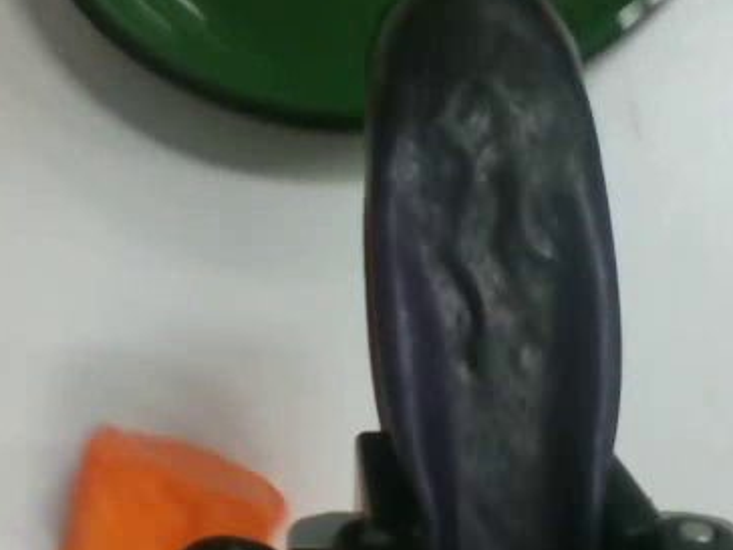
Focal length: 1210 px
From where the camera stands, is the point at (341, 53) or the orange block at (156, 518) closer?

orange block at (156, 518)

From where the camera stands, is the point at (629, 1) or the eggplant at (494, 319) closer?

eggplant at (494, 319)

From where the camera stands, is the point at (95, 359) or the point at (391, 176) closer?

point at (391, 176)

